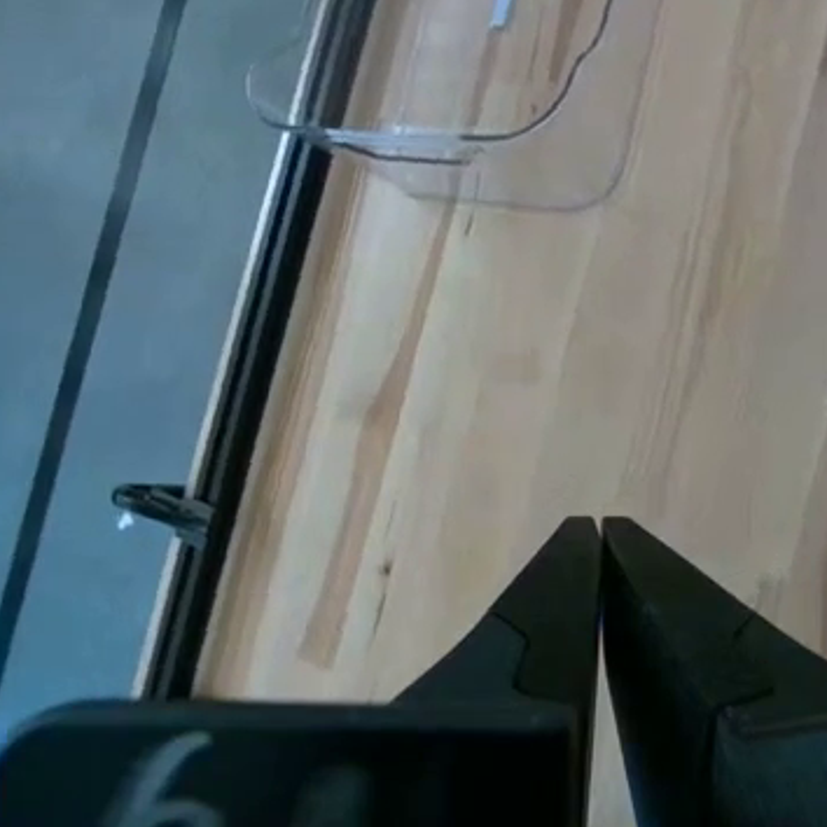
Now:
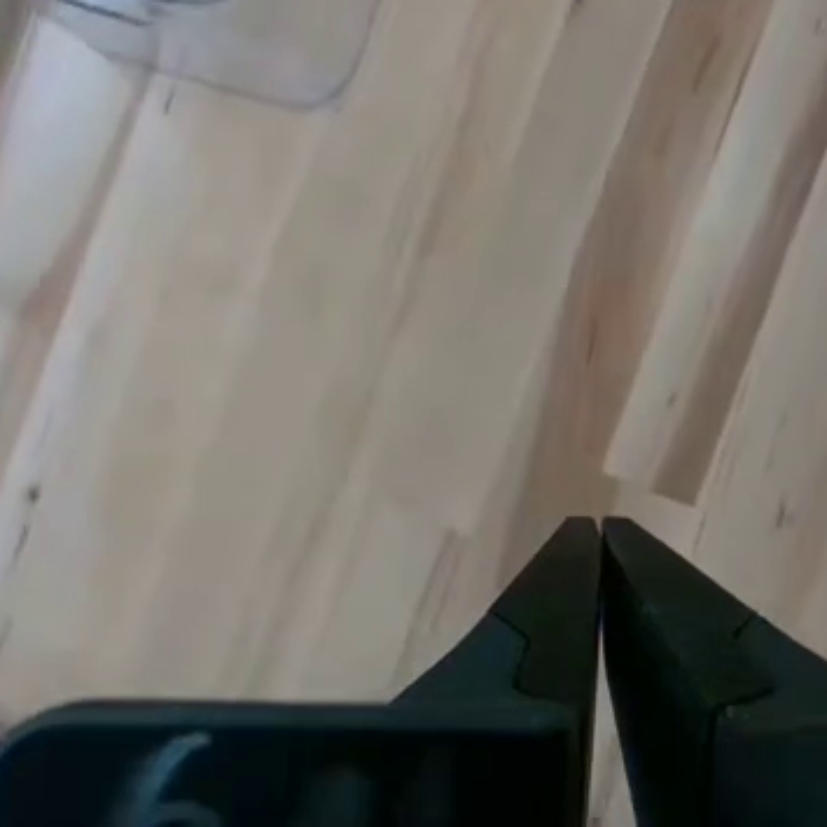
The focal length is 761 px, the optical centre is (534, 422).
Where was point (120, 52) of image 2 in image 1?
[428, 192]
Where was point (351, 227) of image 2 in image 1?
[636, 305]
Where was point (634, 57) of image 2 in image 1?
out of view
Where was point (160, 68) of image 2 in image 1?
[460, 199]
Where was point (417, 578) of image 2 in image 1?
hidden
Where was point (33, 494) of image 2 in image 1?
[386, 569]
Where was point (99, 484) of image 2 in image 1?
[438, 559]
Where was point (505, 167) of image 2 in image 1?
[775, 226]
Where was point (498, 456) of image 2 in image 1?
[805, 502]
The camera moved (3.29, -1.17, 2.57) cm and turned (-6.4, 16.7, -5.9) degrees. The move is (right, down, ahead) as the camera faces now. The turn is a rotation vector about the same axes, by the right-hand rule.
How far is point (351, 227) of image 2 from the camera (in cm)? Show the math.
Same point in image 1: (636, 305)
Lens distortion: small
Without the rotation = (636, 305) rotated by (6.4, -16.7, 5.9) degrees = (429, 215)
Shift in x = 429 - 351 = 78 px
Pixels from centre = 429 - 534 = -105 px
Depth = (focal length * move right - pixels from centre * move ahead) / shift = (761 * 3.29 - (-105) * 2.57) / 78 = (2503.69 - (-269.85)) / 78 = 2773.54 / 78 = 35.6 cm
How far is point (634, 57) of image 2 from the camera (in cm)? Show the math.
Same point in image 1: out of view, so can't triangulate
Estimated depth ~ 34.6 cm
